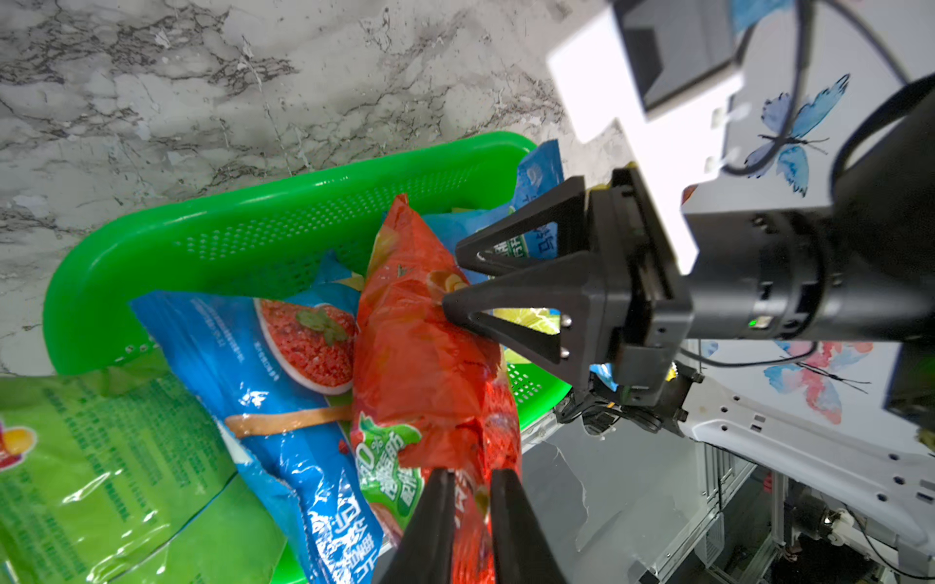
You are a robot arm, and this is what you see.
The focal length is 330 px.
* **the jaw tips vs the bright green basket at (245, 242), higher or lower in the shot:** Lower.
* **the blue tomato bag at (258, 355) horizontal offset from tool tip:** Left 87 mm.
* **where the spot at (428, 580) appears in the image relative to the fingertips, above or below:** Below.
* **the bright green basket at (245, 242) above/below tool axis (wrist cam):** Up 15 mm.
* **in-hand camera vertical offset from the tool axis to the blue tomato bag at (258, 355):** Up 8 mm.
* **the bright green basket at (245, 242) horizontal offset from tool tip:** Left 164 mm.
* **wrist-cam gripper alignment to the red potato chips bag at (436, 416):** Left 13 mm, up 0 mm.
